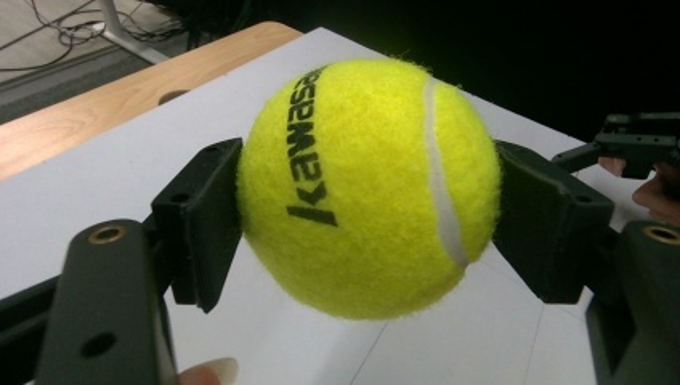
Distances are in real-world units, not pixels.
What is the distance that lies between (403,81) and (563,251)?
54mm

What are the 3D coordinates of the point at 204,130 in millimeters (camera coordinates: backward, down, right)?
(-342, -60, -132)

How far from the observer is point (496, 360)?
0.23 m

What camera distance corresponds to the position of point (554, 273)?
0.266ft

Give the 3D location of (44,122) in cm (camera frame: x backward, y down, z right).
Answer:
(-34.6, -7.0, -29.6)

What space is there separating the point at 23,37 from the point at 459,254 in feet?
7.45

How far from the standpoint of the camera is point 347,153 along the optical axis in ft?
0.24

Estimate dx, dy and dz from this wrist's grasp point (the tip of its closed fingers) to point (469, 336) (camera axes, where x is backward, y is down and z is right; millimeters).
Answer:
(-125, 92, 79)

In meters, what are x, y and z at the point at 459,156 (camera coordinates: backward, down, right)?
(-0.076, -0.008, 0.027)

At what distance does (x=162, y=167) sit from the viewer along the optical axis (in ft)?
0.99

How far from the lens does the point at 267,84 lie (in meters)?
0.41

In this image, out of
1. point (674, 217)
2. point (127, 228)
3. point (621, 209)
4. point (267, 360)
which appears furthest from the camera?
point (621, 209)

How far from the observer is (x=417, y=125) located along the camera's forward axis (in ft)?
0.25

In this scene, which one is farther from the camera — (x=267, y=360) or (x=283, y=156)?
(x=267, y=360)

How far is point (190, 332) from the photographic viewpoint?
0.21 m

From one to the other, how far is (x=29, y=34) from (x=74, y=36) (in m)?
0.18

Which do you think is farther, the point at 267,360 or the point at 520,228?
the point at 267,360

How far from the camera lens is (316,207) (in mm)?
77

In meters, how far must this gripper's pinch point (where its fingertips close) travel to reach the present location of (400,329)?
0.15

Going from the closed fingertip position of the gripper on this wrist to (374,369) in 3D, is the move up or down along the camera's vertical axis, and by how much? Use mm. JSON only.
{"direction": "down", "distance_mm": 103}

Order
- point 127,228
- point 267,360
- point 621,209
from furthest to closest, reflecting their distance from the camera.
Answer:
point 621,209 → point 267,360 → point 127,228

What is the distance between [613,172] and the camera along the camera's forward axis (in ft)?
0.99

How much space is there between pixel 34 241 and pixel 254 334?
169 mm

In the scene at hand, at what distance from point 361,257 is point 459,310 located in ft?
0.67

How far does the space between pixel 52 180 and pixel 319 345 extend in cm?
24.9

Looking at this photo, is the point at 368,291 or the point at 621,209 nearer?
the point at 368,291

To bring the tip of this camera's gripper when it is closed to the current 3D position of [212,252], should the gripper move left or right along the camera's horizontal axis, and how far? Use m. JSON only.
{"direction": "left", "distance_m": 0.041}
